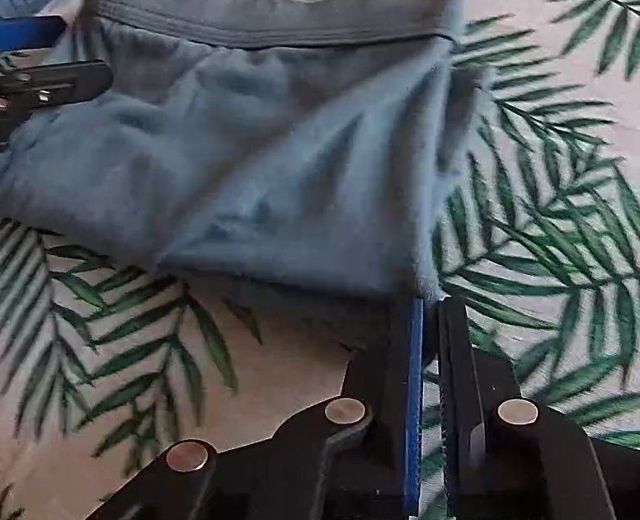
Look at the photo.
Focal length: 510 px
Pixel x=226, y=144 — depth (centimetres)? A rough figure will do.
17 centimetres
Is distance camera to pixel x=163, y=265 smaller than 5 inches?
No
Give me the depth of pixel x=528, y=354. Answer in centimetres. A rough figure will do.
13 centimetres
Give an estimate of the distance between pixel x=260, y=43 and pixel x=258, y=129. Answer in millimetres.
45 millimetres
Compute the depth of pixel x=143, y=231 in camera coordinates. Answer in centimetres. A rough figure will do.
16 centimetres
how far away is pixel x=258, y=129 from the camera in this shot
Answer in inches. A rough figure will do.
7 inches
